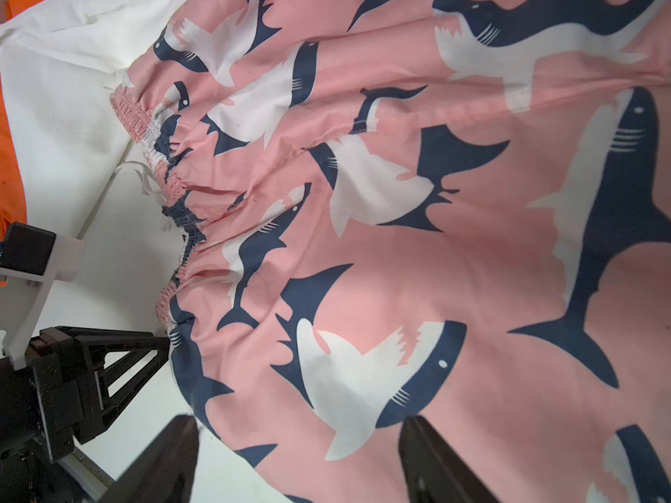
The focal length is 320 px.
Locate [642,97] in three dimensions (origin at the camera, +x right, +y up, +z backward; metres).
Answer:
(0.158, 0.075, -0.187)

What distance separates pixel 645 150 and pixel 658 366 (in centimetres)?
10.1

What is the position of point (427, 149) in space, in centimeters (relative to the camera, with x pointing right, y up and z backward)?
(5.9, 6.3, -21.9)

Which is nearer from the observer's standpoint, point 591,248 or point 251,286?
point 591,248

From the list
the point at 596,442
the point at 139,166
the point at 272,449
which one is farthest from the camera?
the point at 139,166

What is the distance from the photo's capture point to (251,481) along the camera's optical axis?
0.246 metres

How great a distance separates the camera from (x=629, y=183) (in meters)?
0.185

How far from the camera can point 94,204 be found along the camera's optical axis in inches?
13.64

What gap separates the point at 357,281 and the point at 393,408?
79 millimetres

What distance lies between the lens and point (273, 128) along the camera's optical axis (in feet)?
0.828

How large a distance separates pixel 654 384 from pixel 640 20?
6.90 inches

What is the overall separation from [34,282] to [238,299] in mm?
137

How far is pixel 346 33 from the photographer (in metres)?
0.249

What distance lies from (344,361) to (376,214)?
9.8cm

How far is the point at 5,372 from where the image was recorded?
17.6 centimetres

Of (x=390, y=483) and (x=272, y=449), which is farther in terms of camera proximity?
(x=272, y=449)

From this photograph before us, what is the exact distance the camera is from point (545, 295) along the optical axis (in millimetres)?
192

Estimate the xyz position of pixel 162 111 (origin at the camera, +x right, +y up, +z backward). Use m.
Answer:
(-0.156, 0.118, -0.268)

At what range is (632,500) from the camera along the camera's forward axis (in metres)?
0.171

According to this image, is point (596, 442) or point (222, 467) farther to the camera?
point (222, 467)

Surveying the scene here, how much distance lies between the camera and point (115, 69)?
1.013ft

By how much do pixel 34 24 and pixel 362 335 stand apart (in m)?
0.428

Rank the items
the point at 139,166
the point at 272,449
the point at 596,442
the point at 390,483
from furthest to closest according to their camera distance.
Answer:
the point at 139,166 → the point at 272,449 → the point at 390,483 → the point at 596,442
